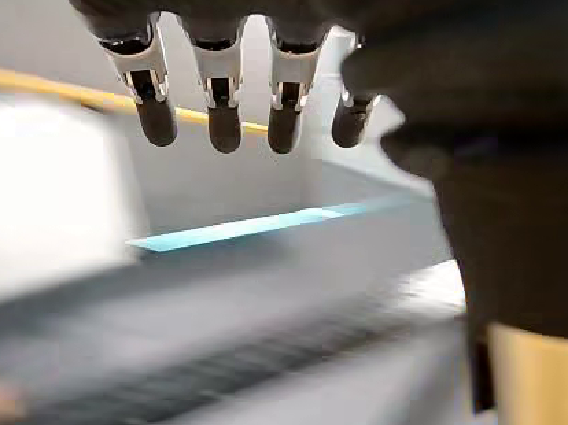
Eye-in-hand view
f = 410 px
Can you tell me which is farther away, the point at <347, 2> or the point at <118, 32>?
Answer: the point at <118, 32>
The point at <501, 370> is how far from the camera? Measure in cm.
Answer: 7.3 cm
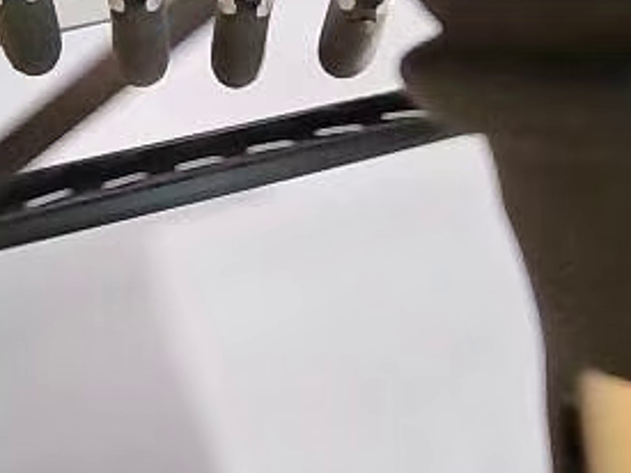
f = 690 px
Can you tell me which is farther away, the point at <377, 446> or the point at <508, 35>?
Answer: the point at <377, 446>
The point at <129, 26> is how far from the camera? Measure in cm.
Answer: 16.6 cm
